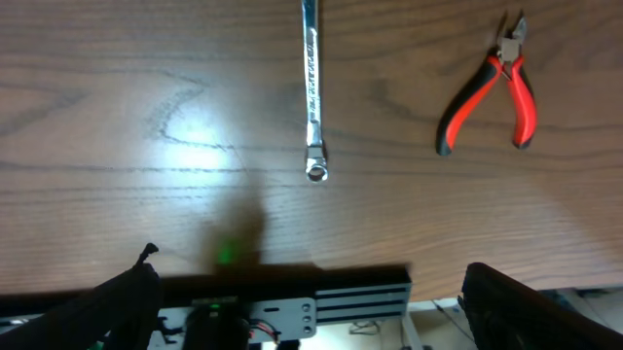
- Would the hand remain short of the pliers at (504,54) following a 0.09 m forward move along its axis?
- Yes.
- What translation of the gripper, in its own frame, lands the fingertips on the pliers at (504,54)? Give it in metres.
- Right: 0.139 m, up: 0.055 m, forward: 0.168 m.
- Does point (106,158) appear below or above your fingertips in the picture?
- Above.
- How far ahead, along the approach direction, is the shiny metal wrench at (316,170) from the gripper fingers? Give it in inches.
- About 6.6 in.
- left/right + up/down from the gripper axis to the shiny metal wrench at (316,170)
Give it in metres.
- Right: 0.006 m, down: 0.036 m.
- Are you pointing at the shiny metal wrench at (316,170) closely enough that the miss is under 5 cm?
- Yes.
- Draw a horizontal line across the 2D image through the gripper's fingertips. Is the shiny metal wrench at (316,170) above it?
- Yes.
